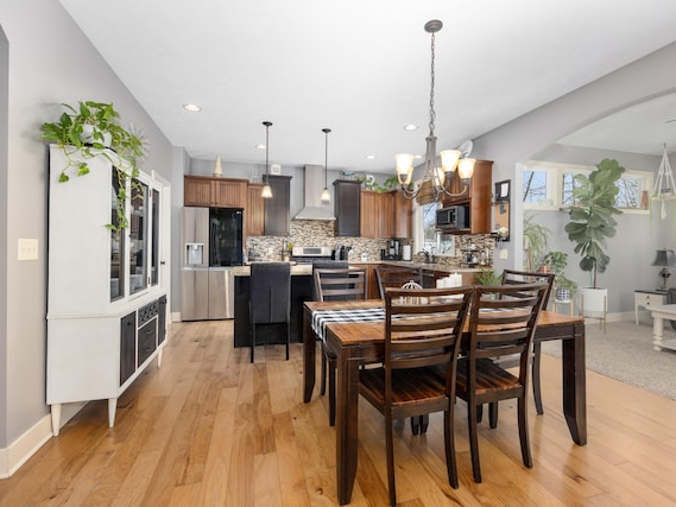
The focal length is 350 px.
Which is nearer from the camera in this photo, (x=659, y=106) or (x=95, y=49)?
(x=95, y=49)

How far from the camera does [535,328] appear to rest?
1786 millimetres

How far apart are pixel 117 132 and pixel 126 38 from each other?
0.86 m

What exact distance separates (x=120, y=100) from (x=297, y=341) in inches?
118

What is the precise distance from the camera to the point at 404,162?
96.4 inches

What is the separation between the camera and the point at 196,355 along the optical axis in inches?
144

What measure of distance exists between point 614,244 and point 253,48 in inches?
235

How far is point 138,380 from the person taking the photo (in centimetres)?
300

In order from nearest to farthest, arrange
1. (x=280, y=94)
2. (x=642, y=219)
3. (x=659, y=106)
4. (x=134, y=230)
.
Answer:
(x=134, y=230) → (x=280, y=94) → (x=659, y=106) → (x=642, y=219)

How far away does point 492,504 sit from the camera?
1.54m

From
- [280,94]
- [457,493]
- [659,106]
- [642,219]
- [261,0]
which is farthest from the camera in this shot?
[642,219]

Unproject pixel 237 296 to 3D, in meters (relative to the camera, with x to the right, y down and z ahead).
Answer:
(-1.11, 0.47, 3.82)

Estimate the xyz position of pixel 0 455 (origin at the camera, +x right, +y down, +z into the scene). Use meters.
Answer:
(-1.66, 1.00, 1.74)

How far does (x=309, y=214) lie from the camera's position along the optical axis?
20.6ft

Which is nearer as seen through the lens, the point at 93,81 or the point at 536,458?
the point at 536,458

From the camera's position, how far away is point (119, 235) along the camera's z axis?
2.33 m

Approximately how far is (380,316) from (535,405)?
1.40 meters

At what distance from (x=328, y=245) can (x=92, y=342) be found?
4872mm

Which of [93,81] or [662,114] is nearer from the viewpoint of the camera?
[93,81]

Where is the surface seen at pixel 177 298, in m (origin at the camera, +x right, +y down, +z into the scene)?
(-2.41, 0.68, 5.25)

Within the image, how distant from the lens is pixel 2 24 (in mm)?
1697

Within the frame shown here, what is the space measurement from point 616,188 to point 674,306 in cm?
164

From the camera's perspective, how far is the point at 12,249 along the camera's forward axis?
178 centimetres
